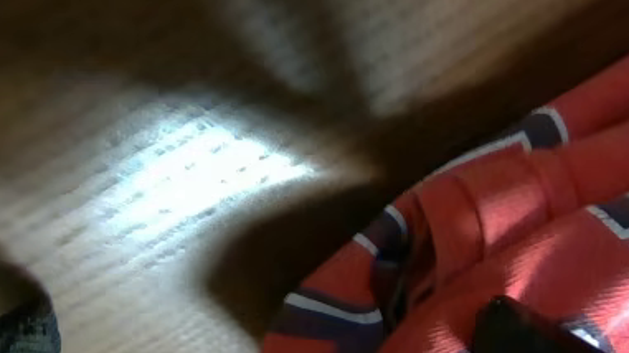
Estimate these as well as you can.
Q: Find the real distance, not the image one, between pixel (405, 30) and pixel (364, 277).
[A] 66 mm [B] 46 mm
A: [B] 46 mm
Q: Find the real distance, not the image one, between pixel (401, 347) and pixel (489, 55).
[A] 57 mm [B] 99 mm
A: [A] 57 mm
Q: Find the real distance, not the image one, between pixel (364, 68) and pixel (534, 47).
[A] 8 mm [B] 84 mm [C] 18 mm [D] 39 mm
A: [D] 39 mm
